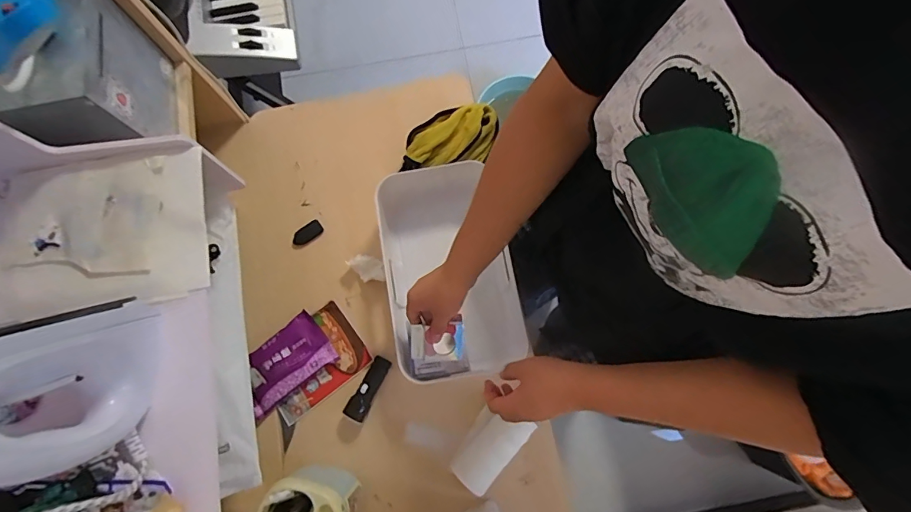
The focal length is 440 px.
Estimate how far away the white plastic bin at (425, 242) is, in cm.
65.7
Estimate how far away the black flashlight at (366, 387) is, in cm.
64.8
